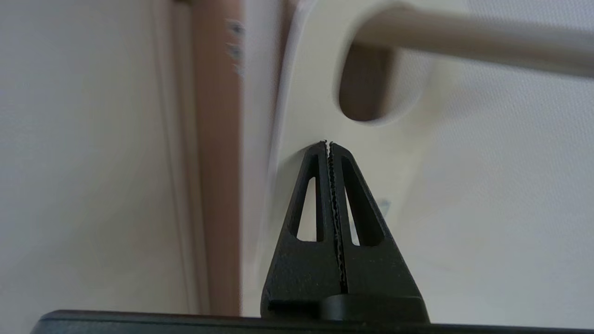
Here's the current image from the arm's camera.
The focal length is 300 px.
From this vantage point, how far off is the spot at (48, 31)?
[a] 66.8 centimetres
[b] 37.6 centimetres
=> [b] 37.6 centimetres
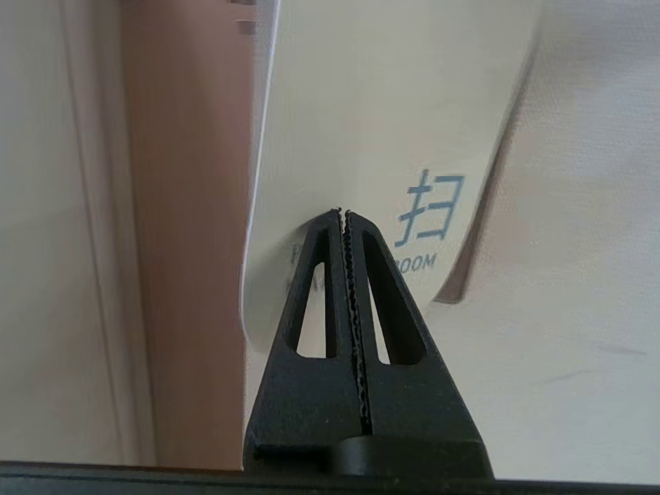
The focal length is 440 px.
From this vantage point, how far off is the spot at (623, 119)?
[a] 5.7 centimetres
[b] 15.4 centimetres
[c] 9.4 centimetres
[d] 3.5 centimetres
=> [b] 15.4 centimetres
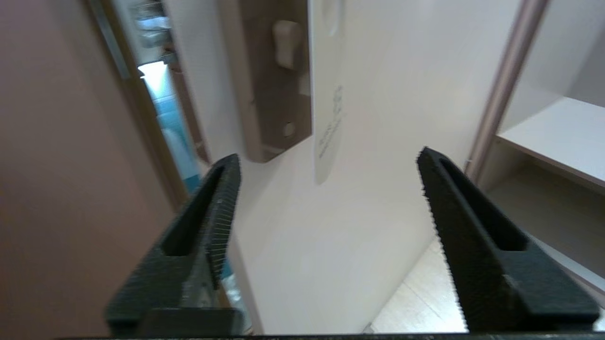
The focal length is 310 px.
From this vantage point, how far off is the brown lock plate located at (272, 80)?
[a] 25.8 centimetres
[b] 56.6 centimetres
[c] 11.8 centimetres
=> [a] 25.8 centimetres
